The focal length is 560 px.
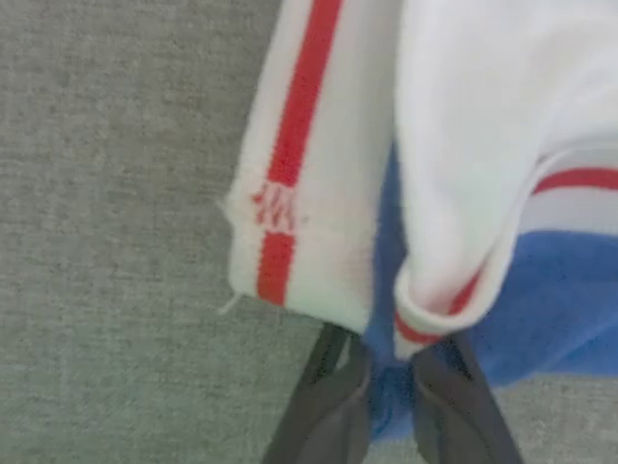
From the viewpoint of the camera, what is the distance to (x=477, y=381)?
0.08 metres

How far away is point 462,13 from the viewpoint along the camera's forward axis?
0.09 metres

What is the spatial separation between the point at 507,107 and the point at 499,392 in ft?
0.19

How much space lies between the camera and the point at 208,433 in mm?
114

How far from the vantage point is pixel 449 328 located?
88 mm

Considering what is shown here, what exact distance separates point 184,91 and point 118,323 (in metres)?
0.05

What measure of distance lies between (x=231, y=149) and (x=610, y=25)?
72 millimetres

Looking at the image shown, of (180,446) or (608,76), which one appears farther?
(180,446)

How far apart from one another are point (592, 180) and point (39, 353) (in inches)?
4.39

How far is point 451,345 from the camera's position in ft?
0.28

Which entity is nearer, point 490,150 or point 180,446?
point 490,150

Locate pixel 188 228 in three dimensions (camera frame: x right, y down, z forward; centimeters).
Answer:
(-2.3, -0.1, 11.1)

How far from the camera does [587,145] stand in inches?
3.80

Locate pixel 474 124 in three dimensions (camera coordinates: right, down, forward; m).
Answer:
(0.028, -0.018, 0.092)

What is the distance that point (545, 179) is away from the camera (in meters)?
0.10

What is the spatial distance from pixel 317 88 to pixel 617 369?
0.08 meters

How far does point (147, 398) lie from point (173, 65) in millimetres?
66

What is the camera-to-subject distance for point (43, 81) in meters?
0.11

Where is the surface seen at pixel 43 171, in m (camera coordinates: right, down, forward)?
(-0.050, -0.012, 0.111)

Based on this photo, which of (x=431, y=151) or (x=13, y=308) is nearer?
(x=431, y=151)

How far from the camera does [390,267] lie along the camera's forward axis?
9.4 cm
